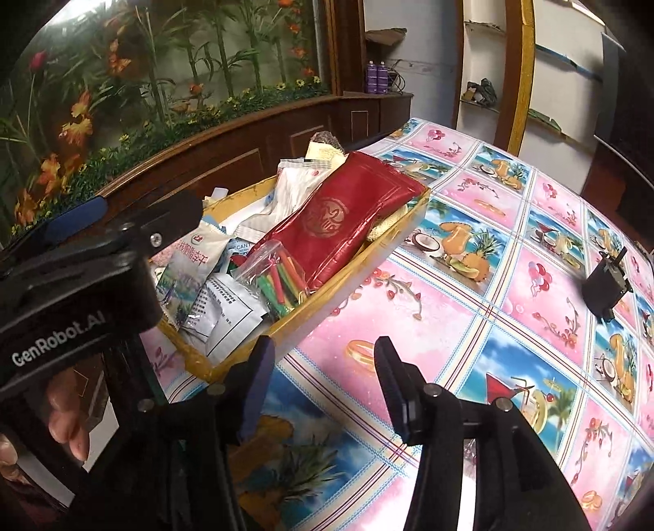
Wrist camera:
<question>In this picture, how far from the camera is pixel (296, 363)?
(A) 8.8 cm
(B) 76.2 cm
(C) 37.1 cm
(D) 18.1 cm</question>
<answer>(D)</answer>
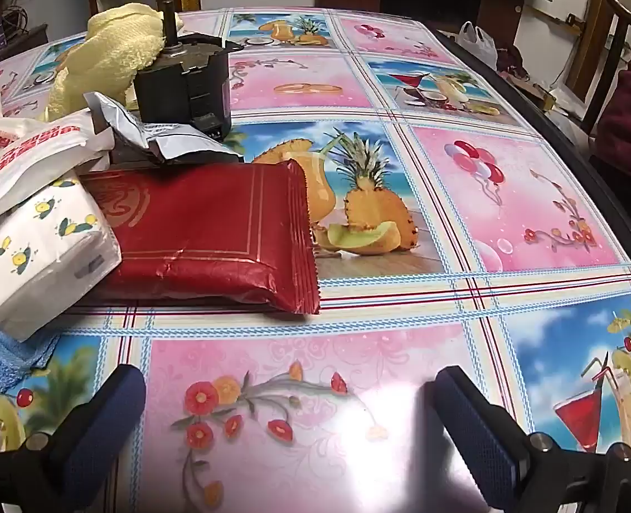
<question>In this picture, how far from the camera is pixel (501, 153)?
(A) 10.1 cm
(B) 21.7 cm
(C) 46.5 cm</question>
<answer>(B)</answer>
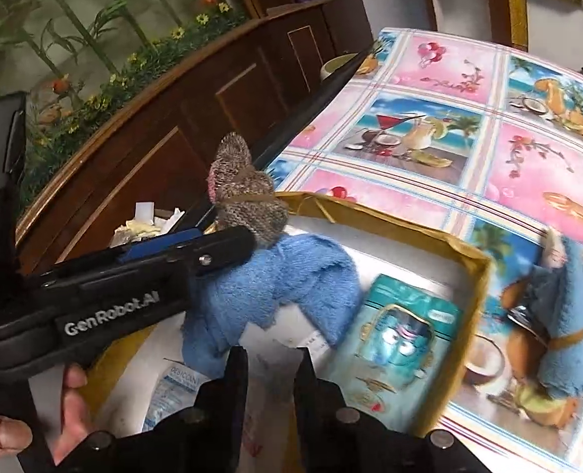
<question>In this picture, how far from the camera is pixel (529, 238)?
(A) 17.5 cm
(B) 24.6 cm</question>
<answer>(A)</answer>
